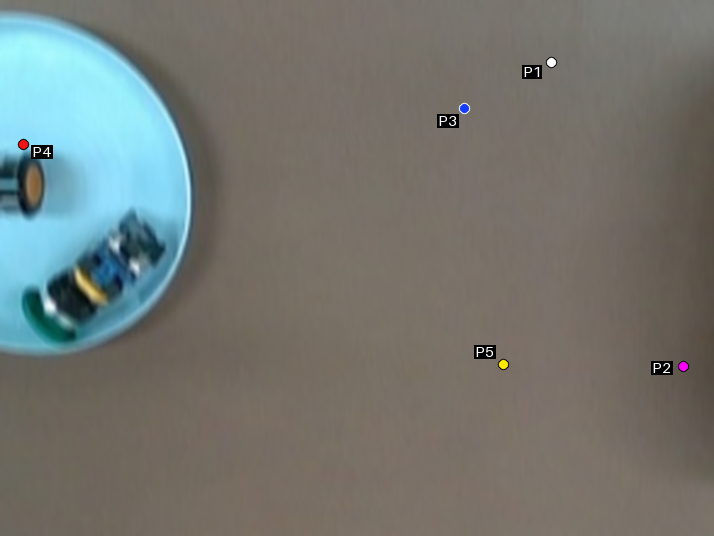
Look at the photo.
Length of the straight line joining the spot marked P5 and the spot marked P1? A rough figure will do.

7 in

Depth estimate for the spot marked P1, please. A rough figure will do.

20 in

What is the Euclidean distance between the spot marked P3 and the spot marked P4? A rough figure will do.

10 in

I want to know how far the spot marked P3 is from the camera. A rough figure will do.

20 in

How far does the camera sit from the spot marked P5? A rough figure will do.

22 in

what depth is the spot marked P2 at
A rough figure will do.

21 in

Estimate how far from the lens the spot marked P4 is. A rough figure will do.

20 in

